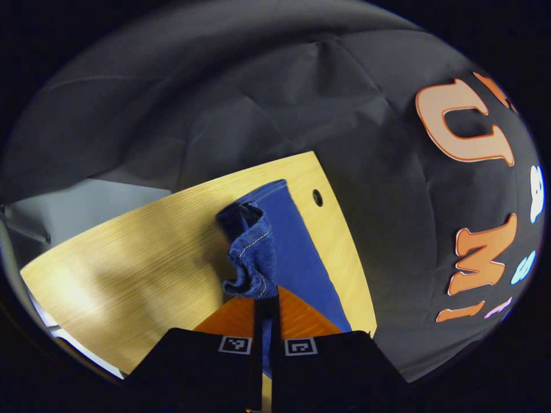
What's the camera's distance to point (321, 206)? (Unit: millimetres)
Around 541 millimetres
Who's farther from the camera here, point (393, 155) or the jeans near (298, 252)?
Point (393, 155)
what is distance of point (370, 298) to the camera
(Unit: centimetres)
Around 73.5 centimetres
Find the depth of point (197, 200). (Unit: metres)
Around 0.242 metres
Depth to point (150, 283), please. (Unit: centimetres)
Around 15.7 centimetres
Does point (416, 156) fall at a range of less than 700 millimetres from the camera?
Yes
